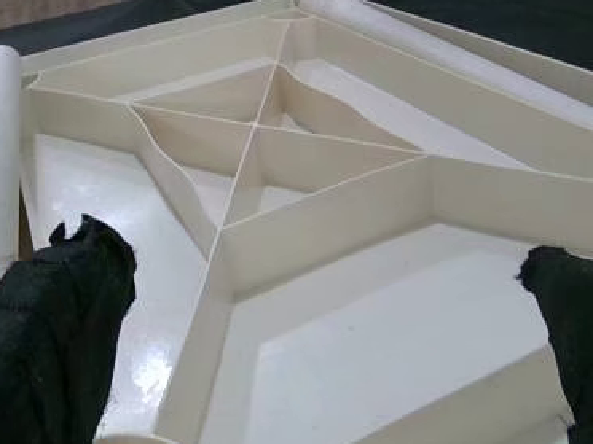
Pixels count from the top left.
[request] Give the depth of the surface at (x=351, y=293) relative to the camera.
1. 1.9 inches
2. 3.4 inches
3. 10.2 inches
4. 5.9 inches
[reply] 3
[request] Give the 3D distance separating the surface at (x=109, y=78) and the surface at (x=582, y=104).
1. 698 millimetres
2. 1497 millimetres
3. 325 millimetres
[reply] 3
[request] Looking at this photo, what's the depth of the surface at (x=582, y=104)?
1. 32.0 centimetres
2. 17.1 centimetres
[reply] 1
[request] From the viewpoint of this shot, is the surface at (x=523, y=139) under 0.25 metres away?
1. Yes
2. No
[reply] 2
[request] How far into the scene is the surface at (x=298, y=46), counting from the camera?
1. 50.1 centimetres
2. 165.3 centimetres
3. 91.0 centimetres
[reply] 1
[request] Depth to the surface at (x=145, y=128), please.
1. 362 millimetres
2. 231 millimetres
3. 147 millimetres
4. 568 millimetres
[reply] 1
